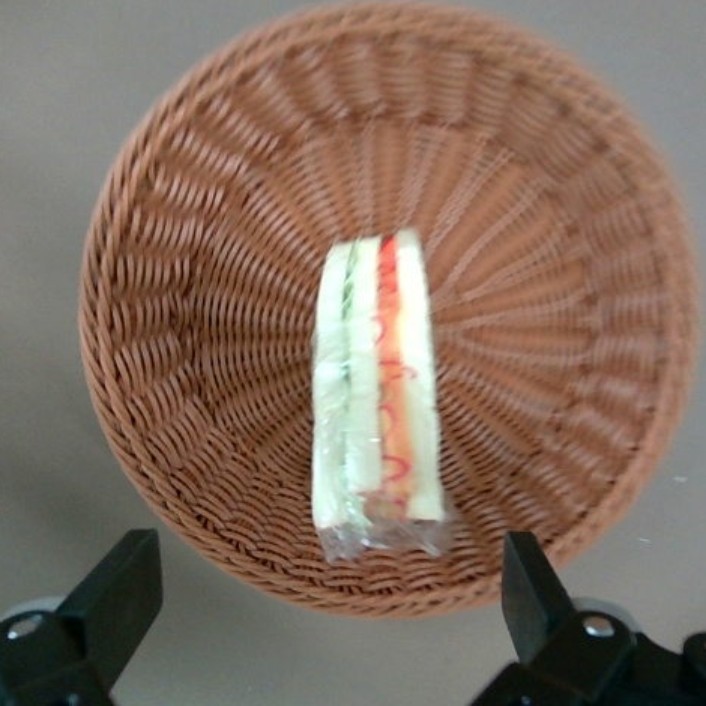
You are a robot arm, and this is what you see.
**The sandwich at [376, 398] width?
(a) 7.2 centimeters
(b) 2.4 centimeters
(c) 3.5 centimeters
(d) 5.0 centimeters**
d

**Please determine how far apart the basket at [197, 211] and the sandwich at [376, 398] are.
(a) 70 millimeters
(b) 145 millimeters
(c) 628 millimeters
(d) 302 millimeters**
b

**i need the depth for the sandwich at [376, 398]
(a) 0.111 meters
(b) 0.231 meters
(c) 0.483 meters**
b

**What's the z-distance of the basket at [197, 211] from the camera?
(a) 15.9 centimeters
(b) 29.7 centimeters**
b

